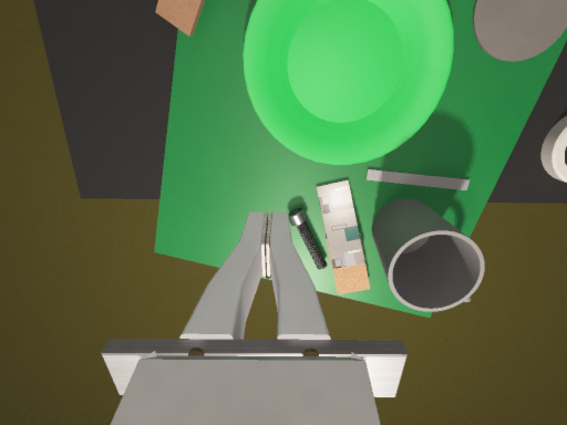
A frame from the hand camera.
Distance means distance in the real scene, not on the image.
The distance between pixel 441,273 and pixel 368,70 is 25.9 centimetres.
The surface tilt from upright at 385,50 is 90 degrees.
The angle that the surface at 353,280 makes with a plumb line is 90 degrees.
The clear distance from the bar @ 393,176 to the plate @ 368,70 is 2.2 centimetres.
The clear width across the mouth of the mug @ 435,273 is 8.9 centimetres.
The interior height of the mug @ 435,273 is 11.8 centimetres.
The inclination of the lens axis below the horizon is 69 degrees.
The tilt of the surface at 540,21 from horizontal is 0 degrees.
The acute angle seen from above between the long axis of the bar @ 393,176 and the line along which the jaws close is 6 degrees.
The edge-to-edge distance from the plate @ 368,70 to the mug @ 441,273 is 6.8 centimetres.
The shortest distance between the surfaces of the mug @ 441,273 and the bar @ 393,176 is 2.0 centimetres.
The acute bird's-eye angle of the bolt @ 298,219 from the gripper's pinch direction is 64 degrees.
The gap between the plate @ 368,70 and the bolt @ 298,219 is 6.8 centimetres.
